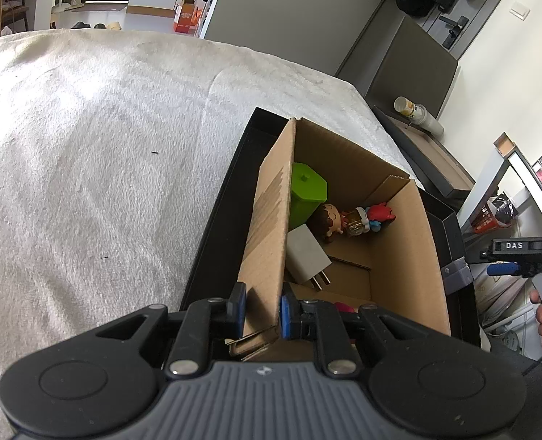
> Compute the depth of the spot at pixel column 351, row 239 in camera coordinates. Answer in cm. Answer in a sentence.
In camera coordinates, the spot at pixel column 351, row 239 has a depth of 28.8 centimetres.
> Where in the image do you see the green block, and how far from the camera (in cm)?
column 305, row 196, 23.2 centimetres
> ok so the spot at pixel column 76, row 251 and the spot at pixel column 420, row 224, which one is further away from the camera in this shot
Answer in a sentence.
Of the two, the spot at pixel column 76, row 251 and the spot at pixel column 420, row 224, the farther is the spot at pixel column 420, row 224.
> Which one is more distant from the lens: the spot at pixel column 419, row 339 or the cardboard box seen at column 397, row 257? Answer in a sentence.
Between the spot at pixel column 419, row 339 and the cardboard box seen at column 397, row 257, the one lying at greater depth is the cardboard box seen at column 397, row 257.
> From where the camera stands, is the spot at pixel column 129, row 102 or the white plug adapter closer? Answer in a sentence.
Between the spot at pixel column 129, row 102 and the white plug adapter, the one more in the foreground is the white plug adapter.
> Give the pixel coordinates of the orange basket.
There isn't an orange basket in this view.
